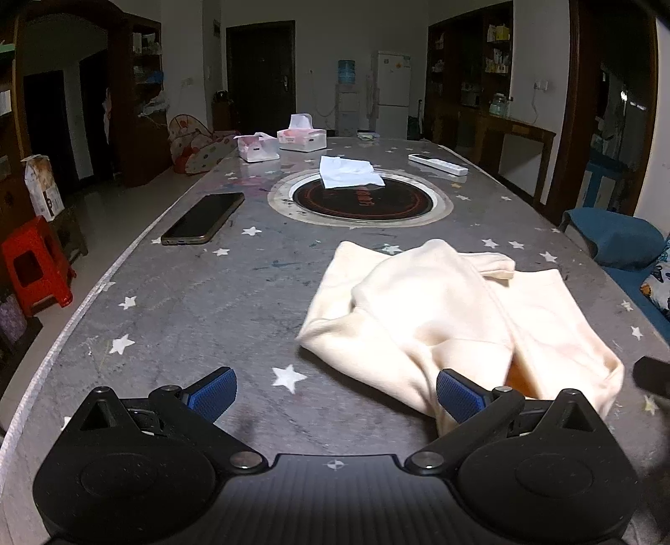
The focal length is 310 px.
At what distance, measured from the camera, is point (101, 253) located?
1712 mm

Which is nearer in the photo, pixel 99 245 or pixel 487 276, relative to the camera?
pixel 487 276

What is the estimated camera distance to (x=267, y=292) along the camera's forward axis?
28.8 centimetres

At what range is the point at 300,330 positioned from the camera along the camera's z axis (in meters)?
0.25

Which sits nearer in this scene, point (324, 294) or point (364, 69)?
point (324, 294)

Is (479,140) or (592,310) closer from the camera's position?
(592,310)

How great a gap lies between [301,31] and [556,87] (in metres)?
3.63

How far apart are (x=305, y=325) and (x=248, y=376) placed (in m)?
0.06

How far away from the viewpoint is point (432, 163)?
67.2 cm

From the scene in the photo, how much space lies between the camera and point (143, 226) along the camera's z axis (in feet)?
6.57

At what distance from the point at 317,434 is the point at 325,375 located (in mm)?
47

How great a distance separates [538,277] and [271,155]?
655 millimetres

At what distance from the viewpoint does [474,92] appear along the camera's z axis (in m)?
3.22

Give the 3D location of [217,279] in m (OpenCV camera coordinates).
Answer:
(-0.124, -0.016, 0.307)

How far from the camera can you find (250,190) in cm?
52.7

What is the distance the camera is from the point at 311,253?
1.135 ft

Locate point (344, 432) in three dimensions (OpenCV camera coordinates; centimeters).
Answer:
(0.5, 8.4, 17.7)

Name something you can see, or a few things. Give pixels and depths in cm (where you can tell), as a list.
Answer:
- remote [437, 164]: 66.5 cm
- red stool [35, 264]
- grey star-patterned table [201, 302]: 27.7 cm
- round inset hob [362, 201]: 49.0 cm
- phone [203, 218]: 41.1 cm
- white cloth [347, 172]: 59.6 cm
